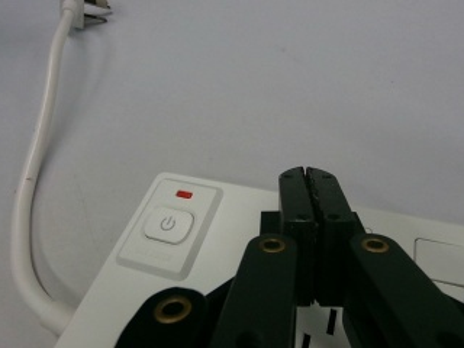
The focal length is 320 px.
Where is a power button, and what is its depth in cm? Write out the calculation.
Pixel: (168, 224)
Opposite edges: (164, 242), (172, 209)
Size in the image = √((172 - 164)² + (242 - 209)²) = 34 px
Actual size ≈ 1.3 cm
Depth = focal length × actual size / size in the image = 320 × 1.3 / 34 = 12.2 cm
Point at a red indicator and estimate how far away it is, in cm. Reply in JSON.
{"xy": [184, 195], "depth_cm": 12.4}
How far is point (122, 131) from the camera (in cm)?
18.9
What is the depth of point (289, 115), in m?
0.183
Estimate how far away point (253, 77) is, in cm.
20.7
